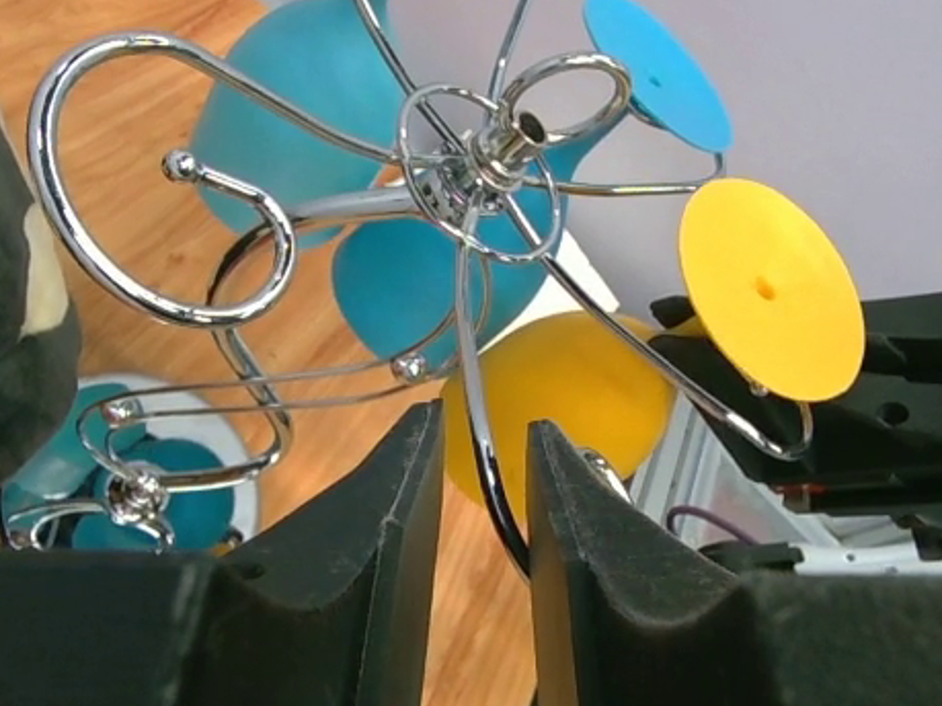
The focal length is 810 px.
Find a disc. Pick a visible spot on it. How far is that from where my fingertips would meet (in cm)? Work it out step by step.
Where the fingertips would meet: pixel (480, 425), depth ~ 14.9 cm
Disc: pixel (770, 286), depth ~ 24.8 cm
Ahead = object depth - fingertip depth = 24.8 - 14.9 = 9.9 cm
Right of the fingertips ~ 8.9 cm
Down from the fingertips ~ -3.1 cm
Straight-line distance = sqrt(ahead**2 + right**2 + down**2) = sqrt(9.9**2 + 8.9**2 + (-3.1)**2) = 13.7 cm
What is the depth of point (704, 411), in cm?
29.2
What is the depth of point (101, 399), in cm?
43.2
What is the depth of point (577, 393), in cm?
29.5
